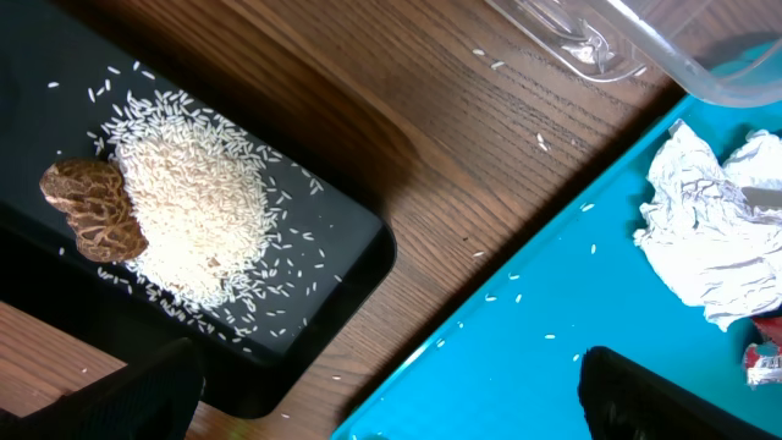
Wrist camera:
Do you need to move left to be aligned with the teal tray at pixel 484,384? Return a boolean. False
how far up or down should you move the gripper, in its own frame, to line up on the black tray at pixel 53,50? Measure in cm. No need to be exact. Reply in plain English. The TCP, moving up or down in gripper coordinates to center on the black tray at pixel 53,50, needs to go 6 cm up.
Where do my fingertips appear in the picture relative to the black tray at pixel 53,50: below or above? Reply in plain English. In the picture, the fingertips are below the black tray at pixel 53,50.
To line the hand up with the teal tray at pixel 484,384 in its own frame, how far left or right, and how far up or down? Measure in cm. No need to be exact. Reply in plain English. Aligning the claw with the teal tray at pixel 484,384 in the tool frame takes 7 cm right and 16 cm down.
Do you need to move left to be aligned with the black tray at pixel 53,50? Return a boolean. True
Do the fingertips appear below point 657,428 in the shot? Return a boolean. False.
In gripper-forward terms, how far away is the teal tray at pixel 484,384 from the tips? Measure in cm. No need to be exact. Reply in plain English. Along the gripper's pointing direction, the teal tray at pixel 484,384 lies ahead of the fingertips by 14 cm.
